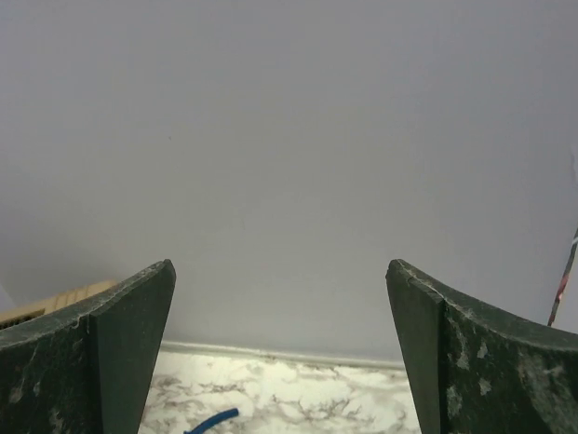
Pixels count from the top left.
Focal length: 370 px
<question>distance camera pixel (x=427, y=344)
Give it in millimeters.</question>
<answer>103 millimeters.</answer>
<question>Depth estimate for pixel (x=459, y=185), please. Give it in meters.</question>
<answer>0.555 meters.</answer>
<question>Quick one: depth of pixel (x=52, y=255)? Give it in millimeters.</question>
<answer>814 millimeters.</answer>
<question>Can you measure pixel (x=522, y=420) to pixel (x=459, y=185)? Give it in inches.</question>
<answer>21.4 inches.</answer>
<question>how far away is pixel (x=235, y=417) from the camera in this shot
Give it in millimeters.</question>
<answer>692 millimeters.</answer>
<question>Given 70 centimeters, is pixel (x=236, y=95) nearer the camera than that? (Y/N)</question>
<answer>Y.</answer>
